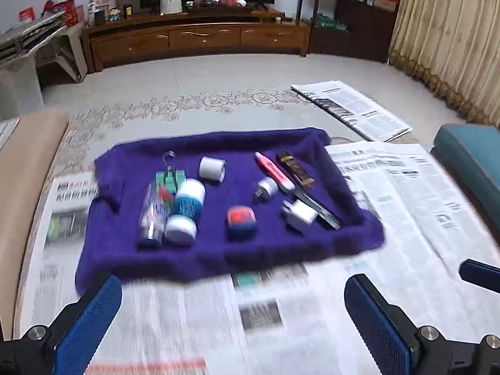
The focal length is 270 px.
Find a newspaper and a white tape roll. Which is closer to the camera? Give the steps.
Newspaper: pixel (340, 99), depth ~ 60.0 cm
White tape roll: pixel (211, 168), depth ~ 36.7 cm
Comparison: 36.7 < 60.0
Closer: white tape roll
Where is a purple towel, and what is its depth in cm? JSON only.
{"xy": [127, 168], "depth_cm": 37.9}
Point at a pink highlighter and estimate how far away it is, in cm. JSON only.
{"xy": [286, 186], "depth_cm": 36.6}
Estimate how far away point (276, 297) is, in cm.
27.5
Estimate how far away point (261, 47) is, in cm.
193.4
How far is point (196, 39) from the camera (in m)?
1.775
